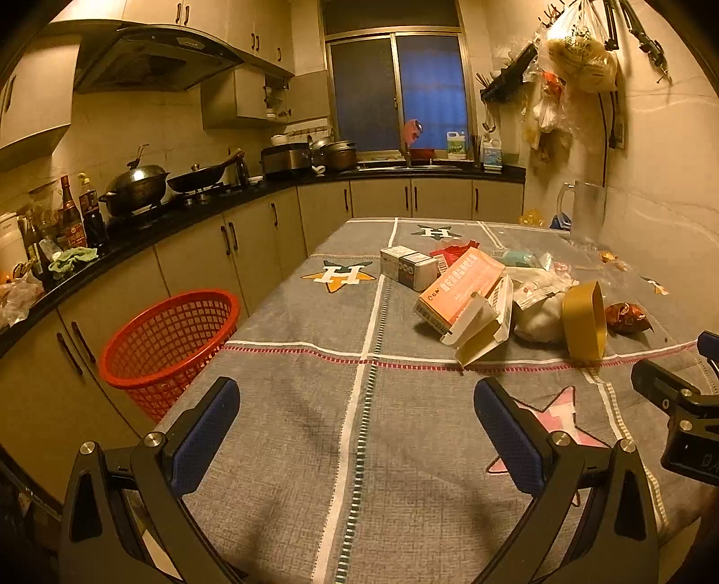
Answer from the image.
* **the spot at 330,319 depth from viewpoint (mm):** 285
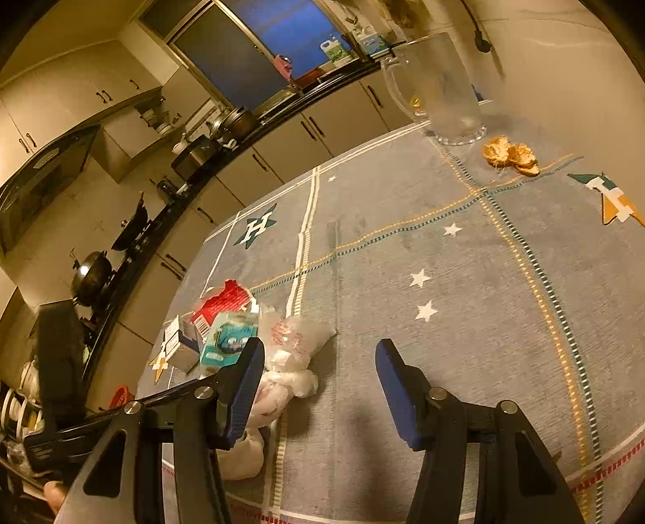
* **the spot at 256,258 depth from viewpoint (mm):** 362
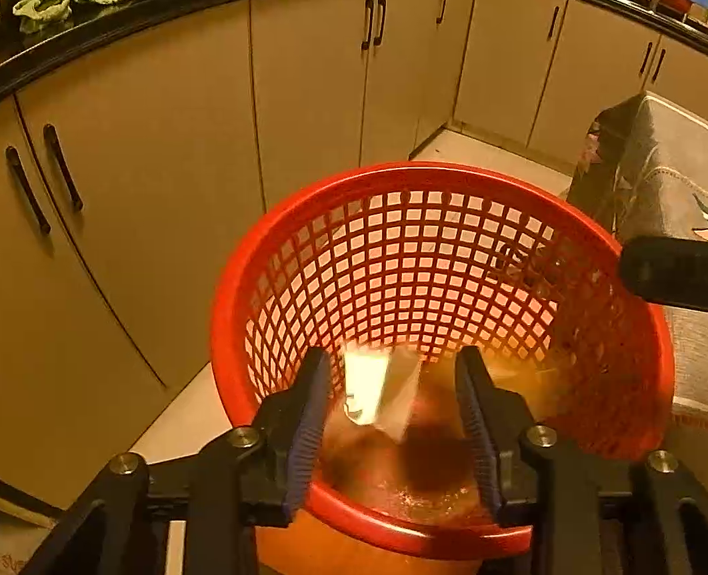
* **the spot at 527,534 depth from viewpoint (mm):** 100
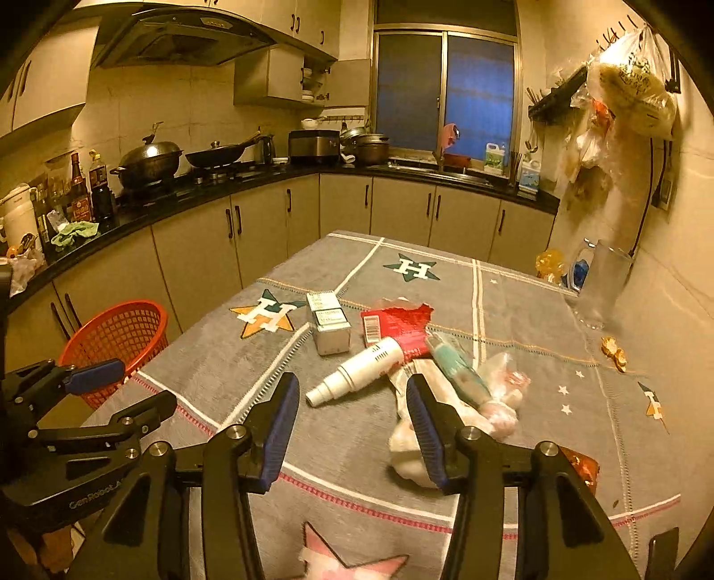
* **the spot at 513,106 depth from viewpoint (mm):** 1314
